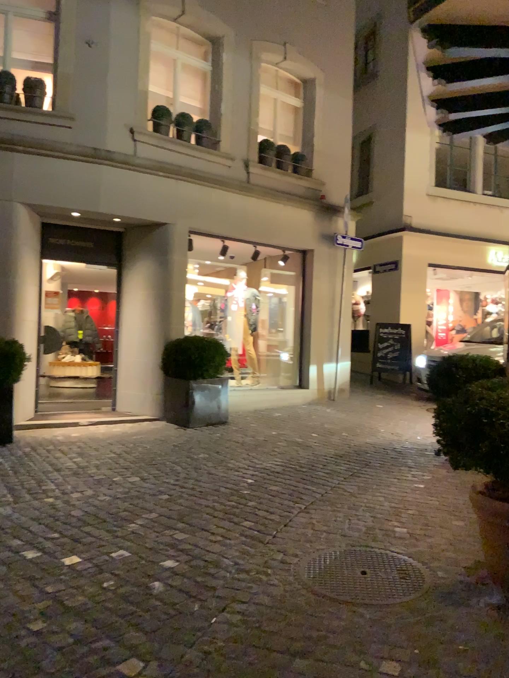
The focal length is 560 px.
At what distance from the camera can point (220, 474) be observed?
15.5ft

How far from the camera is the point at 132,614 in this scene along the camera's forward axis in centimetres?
250

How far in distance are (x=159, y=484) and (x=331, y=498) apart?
4.38ft

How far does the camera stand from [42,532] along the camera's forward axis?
338 cm

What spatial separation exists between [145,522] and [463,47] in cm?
355

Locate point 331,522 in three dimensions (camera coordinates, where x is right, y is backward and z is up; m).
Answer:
(0.51, -3.67, -1.24)

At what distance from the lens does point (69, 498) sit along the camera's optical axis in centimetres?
401

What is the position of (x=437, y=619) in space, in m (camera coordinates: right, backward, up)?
(0.81, -2.49, -1.28)

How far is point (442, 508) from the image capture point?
155 inches

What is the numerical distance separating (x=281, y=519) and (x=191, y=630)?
1387 mm

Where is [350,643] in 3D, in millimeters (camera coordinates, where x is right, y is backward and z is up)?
(393, -2293, -1273)

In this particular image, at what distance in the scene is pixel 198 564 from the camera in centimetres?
301

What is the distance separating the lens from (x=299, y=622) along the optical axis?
8.08 feet

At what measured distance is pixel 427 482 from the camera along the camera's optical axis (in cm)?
452

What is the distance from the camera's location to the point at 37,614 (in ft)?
8.11
